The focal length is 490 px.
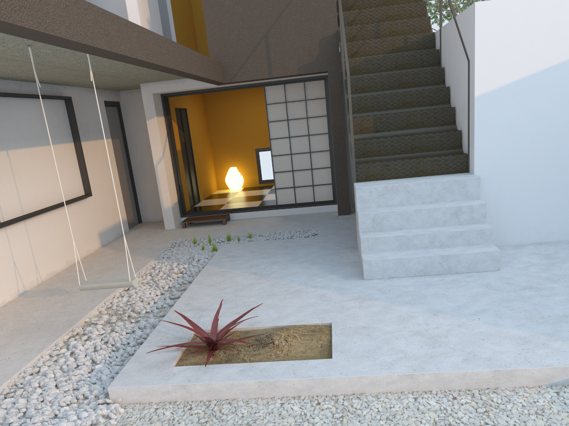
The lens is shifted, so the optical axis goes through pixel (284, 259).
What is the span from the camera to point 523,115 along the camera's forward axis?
179 inches

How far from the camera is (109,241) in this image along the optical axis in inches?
285

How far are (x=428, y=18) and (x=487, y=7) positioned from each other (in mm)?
1925

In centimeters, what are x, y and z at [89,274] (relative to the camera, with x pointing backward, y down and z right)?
(-567, 17, -226)

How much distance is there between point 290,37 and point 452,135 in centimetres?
275

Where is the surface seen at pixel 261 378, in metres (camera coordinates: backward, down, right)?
(-2.87, 0.70, -0.13)

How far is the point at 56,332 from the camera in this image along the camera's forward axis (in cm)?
404

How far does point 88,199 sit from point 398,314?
4879 millimetres

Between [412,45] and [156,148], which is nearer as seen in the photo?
[412,45]

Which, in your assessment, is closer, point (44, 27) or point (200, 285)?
point (44, 27)

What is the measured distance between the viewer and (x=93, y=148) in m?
6.95

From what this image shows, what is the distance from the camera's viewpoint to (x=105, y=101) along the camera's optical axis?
24.7 ft

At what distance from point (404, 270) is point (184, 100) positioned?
19.8 ft

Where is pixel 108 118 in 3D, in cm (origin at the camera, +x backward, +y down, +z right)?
(-761, -218, -274)

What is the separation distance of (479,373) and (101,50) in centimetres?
304

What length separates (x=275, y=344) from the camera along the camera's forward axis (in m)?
3.21

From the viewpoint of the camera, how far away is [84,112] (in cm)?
678

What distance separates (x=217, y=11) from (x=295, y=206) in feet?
9.72

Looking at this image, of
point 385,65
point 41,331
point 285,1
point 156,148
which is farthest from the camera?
point 156,148

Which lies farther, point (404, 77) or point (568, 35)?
point (404, 77)

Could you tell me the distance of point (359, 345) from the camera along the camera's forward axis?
124 inches

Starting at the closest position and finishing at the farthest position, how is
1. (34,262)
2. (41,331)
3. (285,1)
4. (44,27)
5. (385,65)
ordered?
(44,27), (41,331), (34,262), (385,65), (285,1)

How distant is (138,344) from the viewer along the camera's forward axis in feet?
12.4
